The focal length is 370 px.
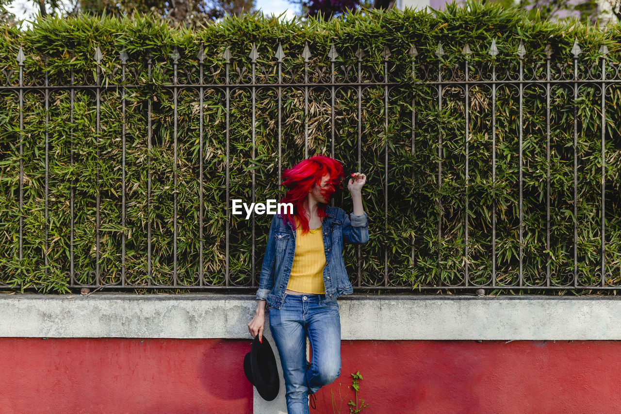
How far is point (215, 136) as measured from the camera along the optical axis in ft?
10.3

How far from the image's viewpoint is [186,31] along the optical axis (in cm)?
313

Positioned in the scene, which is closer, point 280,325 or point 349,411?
point 280,325

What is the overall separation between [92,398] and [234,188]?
2117 millimetres

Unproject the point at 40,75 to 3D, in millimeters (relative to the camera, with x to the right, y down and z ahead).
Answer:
(-2304, -1124, 3193)

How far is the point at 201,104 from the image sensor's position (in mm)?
3070

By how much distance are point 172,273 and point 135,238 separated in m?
0.43

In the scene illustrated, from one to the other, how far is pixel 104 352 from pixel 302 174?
2.25m

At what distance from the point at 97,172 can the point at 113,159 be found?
0.16 m

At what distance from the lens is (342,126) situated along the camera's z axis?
10.2 feet

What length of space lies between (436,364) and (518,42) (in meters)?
2.70

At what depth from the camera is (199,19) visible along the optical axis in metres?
8.48

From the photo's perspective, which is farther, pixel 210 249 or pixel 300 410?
pixel 210 249

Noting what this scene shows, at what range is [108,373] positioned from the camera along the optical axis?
3.11 metres

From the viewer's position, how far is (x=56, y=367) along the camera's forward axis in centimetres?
311

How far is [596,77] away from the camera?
306 centimetres

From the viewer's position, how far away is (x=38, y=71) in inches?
126

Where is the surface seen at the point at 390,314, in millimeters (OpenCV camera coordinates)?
(638, 861, 2986)

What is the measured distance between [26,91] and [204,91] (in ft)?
5.04

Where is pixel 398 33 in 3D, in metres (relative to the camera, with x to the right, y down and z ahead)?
(0.70, -1.39, 3.01)

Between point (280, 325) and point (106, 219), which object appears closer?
point (280, 325)
